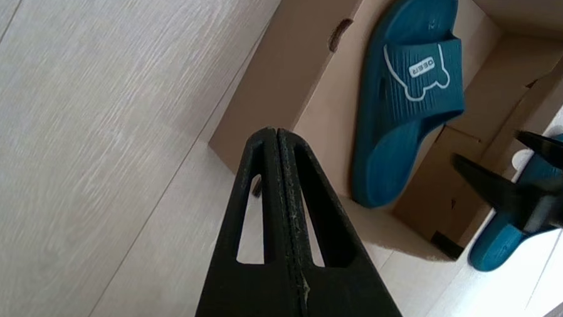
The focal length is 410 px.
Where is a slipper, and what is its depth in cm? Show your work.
Pixel: (411, 84)
Edges: (360, 90), (463, 99)
Span in pixels = √((463 − 360)² + (99 − 90)²) = 103 px
Physical span ≈ 11.8 cm
Distance from the camera = focal length × physical span / span in pixels = 410 × 11.8 / 103 = 47.0 cm
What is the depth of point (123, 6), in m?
0.343
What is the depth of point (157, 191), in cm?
42.0
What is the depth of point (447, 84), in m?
0.462
